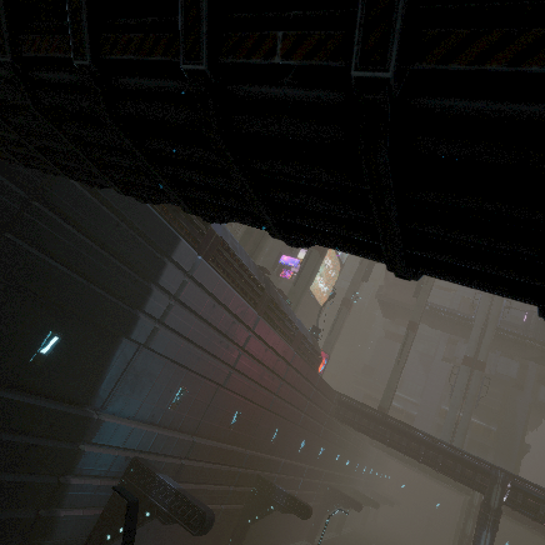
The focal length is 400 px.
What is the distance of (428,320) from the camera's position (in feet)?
166

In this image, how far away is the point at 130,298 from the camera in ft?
41.5

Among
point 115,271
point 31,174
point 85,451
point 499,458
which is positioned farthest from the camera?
point 499,458

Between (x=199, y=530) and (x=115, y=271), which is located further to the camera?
(x=199, y=530)

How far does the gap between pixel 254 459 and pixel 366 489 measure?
1754 inches

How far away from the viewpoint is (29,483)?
1172cm

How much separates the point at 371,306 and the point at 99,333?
69008 mm

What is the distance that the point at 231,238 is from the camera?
1773cm

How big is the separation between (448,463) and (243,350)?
824 inches

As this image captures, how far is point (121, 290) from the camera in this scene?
40.3 feet

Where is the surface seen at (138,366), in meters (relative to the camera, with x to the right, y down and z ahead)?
(-4.55, 3.12, 14.15)

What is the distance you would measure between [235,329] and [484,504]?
2413 cm

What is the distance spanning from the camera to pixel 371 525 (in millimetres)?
68489

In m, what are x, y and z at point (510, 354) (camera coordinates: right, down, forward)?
(28.34, 9.47, 47.68)

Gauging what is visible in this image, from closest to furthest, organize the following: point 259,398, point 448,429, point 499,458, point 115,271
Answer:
point 115,271 → point 259,398 → point 448,429 → point 499,458

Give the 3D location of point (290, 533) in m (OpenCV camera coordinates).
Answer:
(1.57, 21.00, 34.75)

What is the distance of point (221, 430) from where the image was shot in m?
20.3

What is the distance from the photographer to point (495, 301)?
4429cm

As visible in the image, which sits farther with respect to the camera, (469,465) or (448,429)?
(448,429)

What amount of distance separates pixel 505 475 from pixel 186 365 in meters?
26.4

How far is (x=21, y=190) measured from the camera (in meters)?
9.23

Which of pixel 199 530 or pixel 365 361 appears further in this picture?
pixel 365 361

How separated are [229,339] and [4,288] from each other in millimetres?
9938
